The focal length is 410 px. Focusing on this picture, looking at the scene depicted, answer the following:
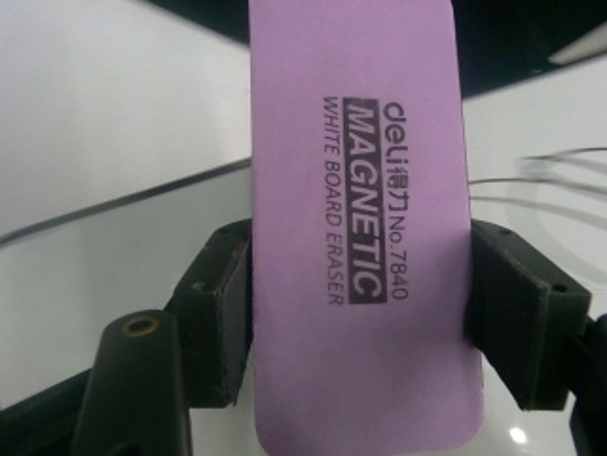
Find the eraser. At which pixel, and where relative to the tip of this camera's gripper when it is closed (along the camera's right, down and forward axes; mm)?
[359, 217], offset (-2, -11, -21)

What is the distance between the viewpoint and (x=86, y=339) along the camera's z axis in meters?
0.127

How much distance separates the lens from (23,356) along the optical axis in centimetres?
12.5

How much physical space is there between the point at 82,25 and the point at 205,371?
0.265 metres

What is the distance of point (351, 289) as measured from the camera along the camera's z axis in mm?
90

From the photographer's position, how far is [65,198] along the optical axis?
20.7 centimetres

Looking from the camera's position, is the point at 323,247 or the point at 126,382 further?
the point at 323,247

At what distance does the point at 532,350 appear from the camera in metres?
0.072

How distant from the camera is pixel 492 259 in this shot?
3.32 inches

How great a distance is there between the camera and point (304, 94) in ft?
0.297

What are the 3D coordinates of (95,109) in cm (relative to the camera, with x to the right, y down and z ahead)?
(-11.9, -6.8, 24.0)

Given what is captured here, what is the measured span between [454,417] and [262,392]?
44 mm

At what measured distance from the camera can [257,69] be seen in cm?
9.0

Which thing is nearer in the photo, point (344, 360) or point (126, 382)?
point (126, 382)

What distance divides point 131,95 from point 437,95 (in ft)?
0.736

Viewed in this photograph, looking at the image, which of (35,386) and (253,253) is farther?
(35,386)

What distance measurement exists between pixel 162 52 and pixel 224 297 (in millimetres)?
275

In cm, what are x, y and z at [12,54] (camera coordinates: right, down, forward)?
(-15.1, -9.0, 22.0)
